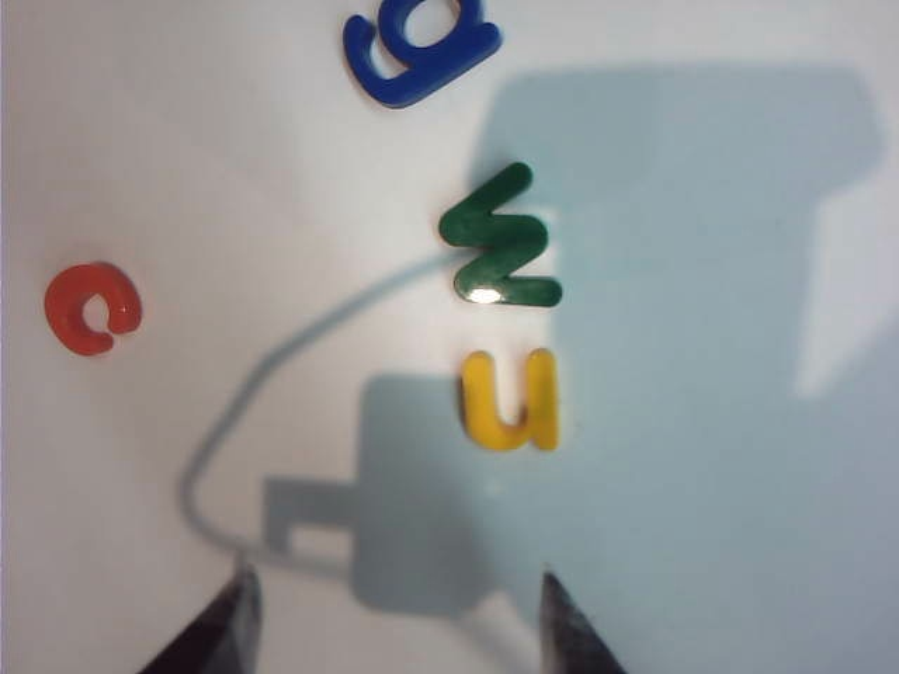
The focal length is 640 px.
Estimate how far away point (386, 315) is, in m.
0.15
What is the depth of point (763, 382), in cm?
14.2
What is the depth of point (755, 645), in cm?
15.2
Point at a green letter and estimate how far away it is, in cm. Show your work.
Pixel: (499, 239)
Endpoints: (481, 186), (513, 304)
Size in pixels = sqrt((513 - 481)^2 + (304 - 186)^2) = 122 px
True size ≈ 2.7 cm
Distance from the camera = focal length * true size / size in pixels = 640 * 2.7 / 122 = 14.2 cm
